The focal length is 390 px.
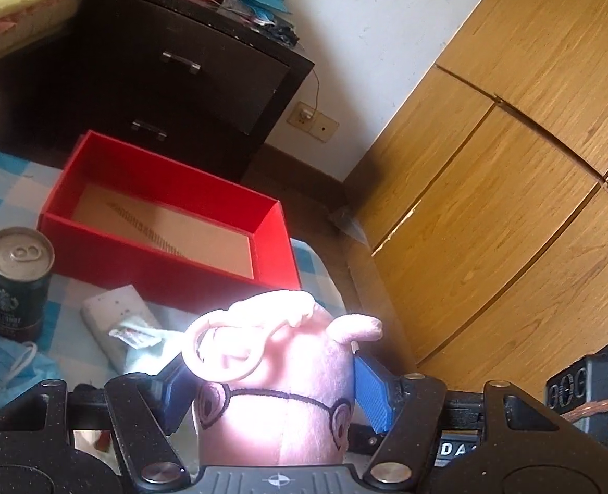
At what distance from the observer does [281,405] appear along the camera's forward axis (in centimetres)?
11.2

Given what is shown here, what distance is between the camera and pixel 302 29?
1.13m

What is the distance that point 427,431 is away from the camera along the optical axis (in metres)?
0.07

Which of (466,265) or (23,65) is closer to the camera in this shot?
(23,65)

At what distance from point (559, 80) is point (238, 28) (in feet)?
2.48

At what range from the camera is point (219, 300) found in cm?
40.2

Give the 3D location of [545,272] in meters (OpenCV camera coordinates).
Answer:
(0.473, 0.043, 0.655)

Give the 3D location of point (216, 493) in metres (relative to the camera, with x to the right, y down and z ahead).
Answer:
(-0.013, 0.039, 0.052)

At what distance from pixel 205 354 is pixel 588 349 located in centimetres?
67.3

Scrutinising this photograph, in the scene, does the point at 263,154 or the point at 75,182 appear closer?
the point at 75,182

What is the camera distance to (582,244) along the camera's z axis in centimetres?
59.9

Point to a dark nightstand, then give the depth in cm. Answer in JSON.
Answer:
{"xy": [195, 72], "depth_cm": 78.3}

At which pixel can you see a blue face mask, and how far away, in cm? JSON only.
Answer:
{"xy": [13, 365], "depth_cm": 22.1}

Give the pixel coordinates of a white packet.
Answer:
(138, 335)

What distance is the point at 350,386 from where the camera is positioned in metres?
0.12

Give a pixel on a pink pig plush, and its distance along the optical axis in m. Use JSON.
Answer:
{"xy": [279, 410], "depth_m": 0.111}

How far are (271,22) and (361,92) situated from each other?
49.0cm

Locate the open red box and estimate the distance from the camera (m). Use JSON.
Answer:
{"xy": [174, 228], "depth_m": 0.489}

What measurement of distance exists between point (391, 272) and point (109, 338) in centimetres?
86.8

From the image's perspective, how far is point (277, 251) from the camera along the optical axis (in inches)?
19.74

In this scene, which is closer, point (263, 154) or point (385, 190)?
point (385, 190)

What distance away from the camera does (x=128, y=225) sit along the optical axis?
0.44m
